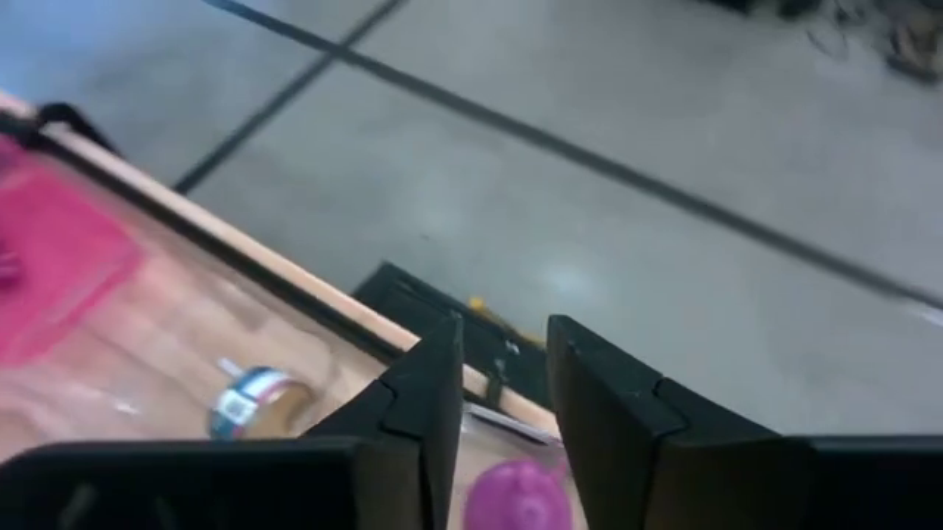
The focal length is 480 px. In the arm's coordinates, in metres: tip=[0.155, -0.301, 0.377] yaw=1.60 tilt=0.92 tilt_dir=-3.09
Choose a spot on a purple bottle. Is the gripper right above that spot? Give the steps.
Purple bottle: at (519, 501)
Spot straight below the gripper: (497, 482)
Gap right in the image ≈ 0.012 m
Gap up in the image ≈ -0.015 m
Image right, in the arm's axes = (cos(yaw), sin(yaw)) = (cos(1.60), sin(1.60)) = (-0.029, 1.000)
Image up, in the arm's axes = (-sin(yaw), cos(yaw)) = (-1.000, -0.029)
Move = gap right * image right + gap up * image up = 0.012 * (-0.029, 1.000) + (-0.015) * (-1.000, -0.029) = (0.015, 0.012) m
New position = tip + move = (0.155, -0.301) + (0.015, 0.012) = (0.170, -0.289) m
Length of the move = sqrt(0.015^2 + 0.012^2) = 0.019 m
Lined up (within 0.02 m)? 0.019 < 0.02, so yes
